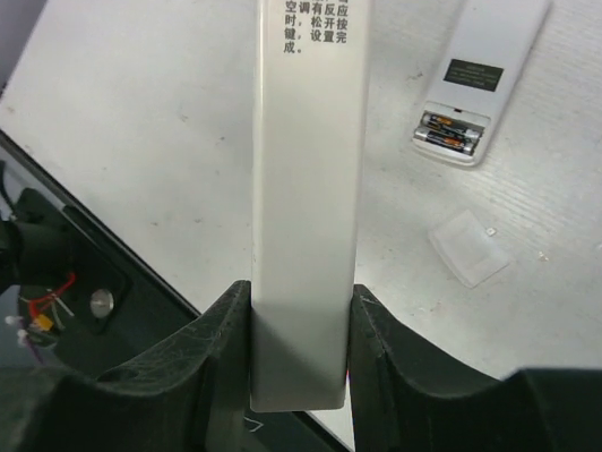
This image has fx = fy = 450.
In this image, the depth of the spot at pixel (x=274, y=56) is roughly 11.0 centimetres.
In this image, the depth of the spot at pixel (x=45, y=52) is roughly 54.8 centimetres.
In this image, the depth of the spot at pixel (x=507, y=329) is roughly 29.5 centimetres.
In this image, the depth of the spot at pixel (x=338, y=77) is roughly 11.2 centimetres.
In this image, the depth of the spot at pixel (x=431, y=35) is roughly 34.5 centimetres.
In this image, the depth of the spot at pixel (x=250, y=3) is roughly 42.3 centimetres.
